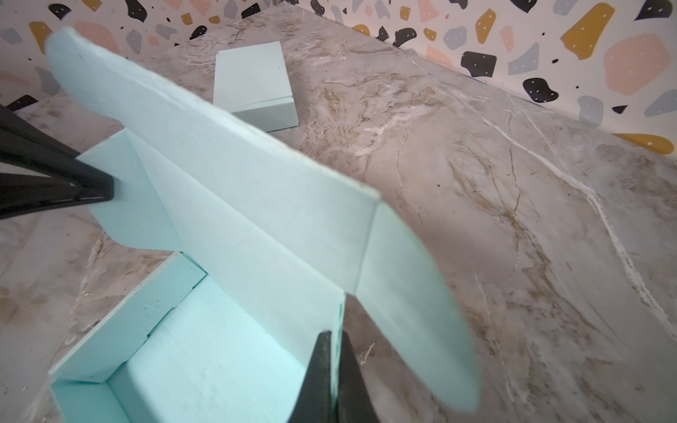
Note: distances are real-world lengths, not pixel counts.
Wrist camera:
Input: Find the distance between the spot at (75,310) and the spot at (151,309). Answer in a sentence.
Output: The 3D distance between the spot at (75,310) and the spot at (151,309) comes to 90 mm.
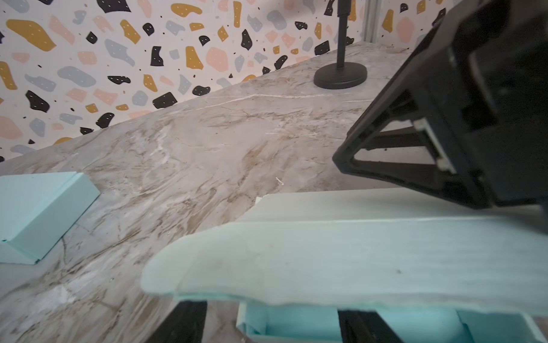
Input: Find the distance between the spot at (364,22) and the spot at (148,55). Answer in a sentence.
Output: The 3D distance between the spot at (364,22) and the spot at (148,55) comes to 651 mm.
